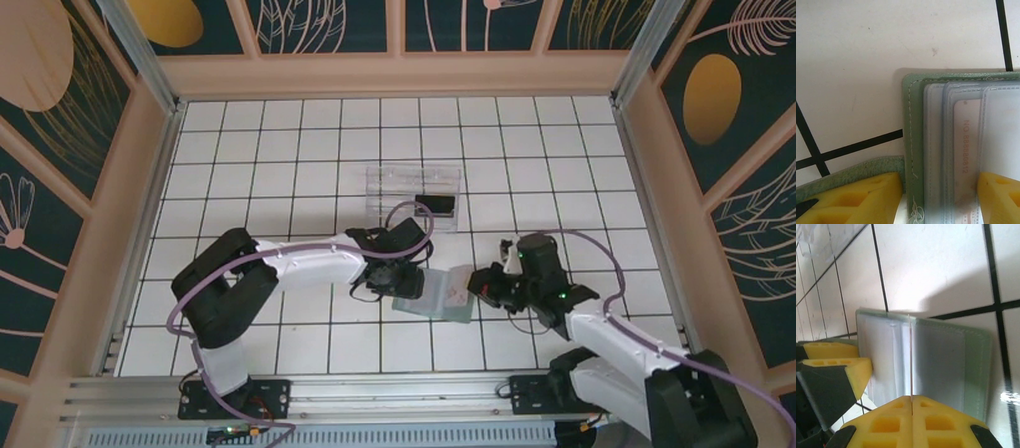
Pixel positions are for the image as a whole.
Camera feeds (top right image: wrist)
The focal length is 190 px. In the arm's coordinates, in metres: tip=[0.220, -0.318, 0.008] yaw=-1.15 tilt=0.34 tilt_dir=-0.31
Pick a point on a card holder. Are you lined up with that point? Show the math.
Card holder: pixel (913, 140)
Where the gripper would land: (937, 180)
Gap right in the picture ≈ -0.012 m
Gap up in the picture ≈ 0.023 m
Picture right, in the arm's axes = (cos(yaw), sin(yaw)) = (cos(-1.15), sin(-1.15)) = (0.408, -0.913)
Picture up, in the arm's axes = (-sin(yaw), cos(yaw)) = (0.913, 0.408)
Move = gap right * picture right + gap up * picture up = -0.012 * (0.408, -0.913) + 0.023 * (0.913, 0.408) = (0.016, 0.020) m
New position = tip + move = (0.220, -0.318) + (0.016, 0.020) = (0.236, -0.298) m
Distance to move = sqrt(0.016^2 + 0.020^2) = 0.026 m
Lined up (within 0.02 m)? 0.026 >= 0.02, so no
